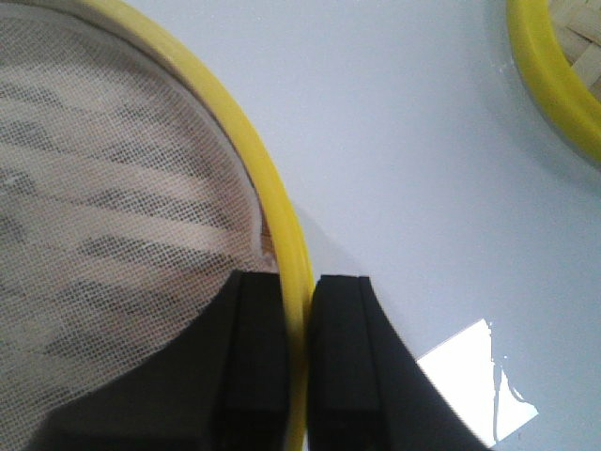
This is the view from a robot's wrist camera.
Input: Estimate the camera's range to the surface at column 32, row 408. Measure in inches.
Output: 5.6
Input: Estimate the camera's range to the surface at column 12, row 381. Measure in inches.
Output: 5.6
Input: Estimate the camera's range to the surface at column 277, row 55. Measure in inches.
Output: 10.4
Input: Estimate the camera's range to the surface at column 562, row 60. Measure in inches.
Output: 9.9
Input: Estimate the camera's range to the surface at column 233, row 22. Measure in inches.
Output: 10.5
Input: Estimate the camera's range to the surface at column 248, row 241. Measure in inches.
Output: 5.7
